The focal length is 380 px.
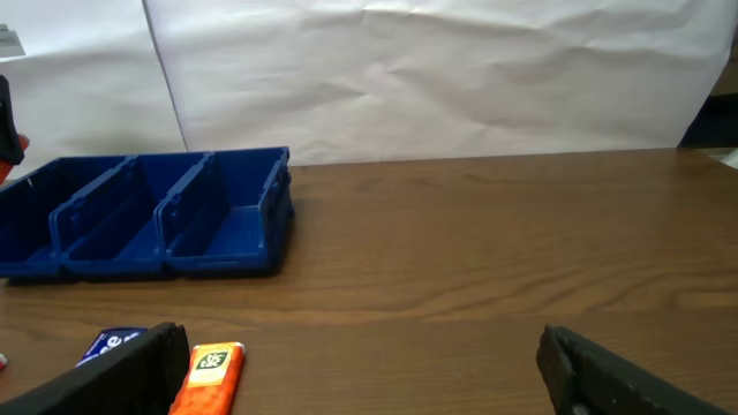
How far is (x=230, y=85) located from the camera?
1.754ft

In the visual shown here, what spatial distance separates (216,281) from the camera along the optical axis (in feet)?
1.239

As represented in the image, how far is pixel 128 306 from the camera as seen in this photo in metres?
0.353

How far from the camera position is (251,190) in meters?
0.490

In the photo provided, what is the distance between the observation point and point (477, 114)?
1.896ft

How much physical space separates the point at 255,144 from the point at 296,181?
8.8cm

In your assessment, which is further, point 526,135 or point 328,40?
point 526,135

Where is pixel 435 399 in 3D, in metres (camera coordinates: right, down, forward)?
(0.047, 0.130, 0.260)

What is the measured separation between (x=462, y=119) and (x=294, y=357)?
43.4cm

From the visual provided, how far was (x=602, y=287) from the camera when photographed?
1.145ft

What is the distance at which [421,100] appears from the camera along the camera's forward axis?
560 millimetres

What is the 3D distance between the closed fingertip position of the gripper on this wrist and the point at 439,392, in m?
0.199

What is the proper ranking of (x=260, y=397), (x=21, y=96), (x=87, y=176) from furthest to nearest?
(x=21, y=96) → (x=87, y=176) → (x=260, y=397)

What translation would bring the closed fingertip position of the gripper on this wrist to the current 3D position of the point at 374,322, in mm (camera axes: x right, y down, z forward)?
(6, 65, 225)

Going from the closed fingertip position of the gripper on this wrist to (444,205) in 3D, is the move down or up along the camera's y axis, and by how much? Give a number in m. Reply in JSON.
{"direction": "up", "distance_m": 0.038}

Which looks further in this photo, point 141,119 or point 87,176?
point 141,119

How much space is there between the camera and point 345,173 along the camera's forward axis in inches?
23.15

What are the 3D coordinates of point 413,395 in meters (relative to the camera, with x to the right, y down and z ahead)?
(0.032, 0.129, 0.263)

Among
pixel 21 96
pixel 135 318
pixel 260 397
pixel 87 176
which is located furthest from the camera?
pixel 21 96

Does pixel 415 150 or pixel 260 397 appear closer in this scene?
pixel 260 397

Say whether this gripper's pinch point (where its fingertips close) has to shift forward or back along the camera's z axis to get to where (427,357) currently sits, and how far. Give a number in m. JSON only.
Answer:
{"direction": "forward", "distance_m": 0.191}

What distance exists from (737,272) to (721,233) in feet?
0.247

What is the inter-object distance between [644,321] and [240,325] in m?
0.341

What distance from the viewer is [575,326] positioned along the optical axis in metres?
0.310

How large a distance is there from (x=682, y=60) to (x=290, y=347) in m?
0.662

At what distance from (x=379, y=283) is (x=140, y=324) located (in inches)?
8.61

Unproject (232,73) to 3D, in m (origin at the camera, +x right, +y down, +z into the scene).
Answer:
(-0.188, -0.193, 0.525)
